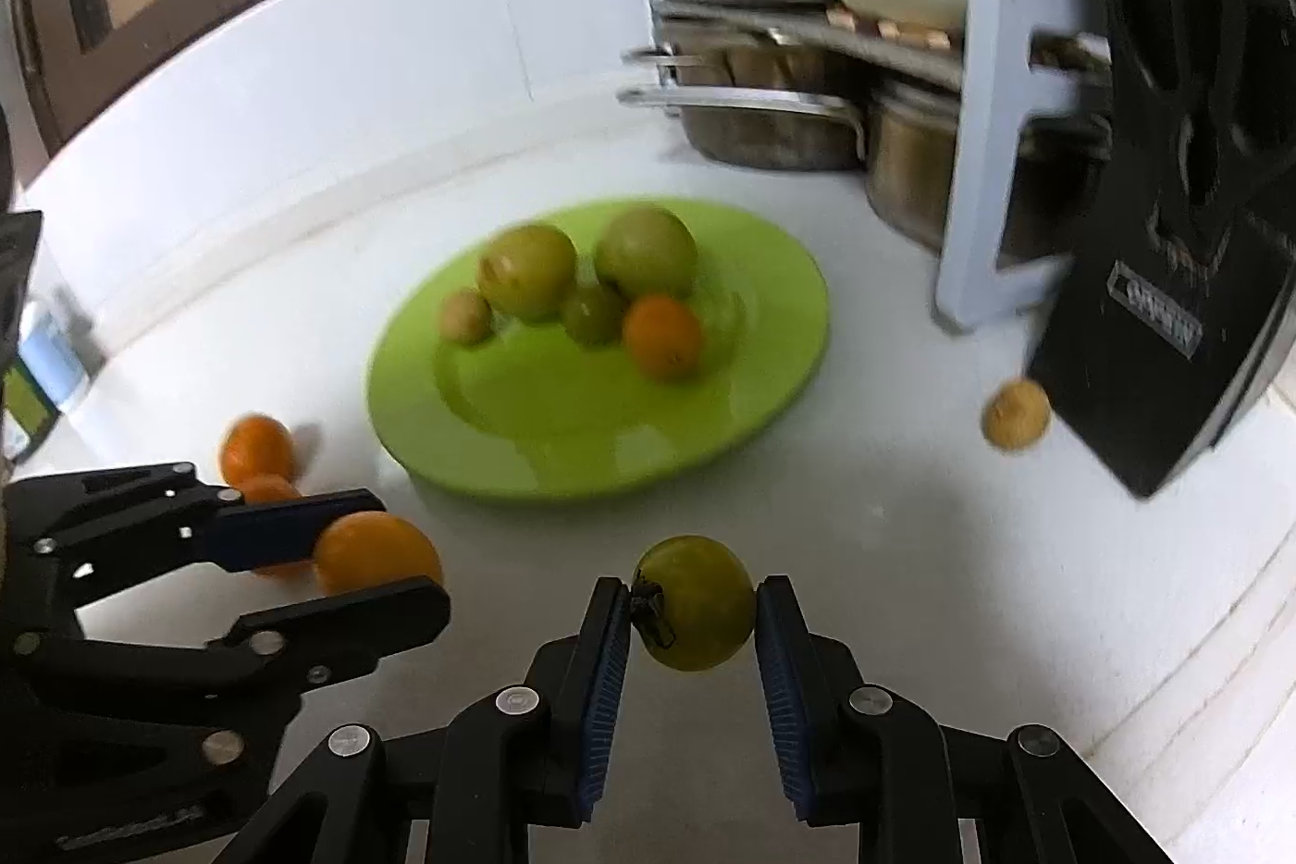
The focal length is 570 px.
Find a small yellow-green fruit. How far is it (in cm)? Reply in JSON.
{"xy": [694, 601], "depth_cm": 11.0}
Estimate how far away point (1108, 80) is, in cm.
15.8
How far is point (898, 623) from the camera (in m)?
0.163
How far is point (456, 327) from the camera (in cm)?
25.6
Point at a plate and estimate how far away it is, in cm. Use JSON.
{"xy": [592, 433], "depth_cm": 21.7}
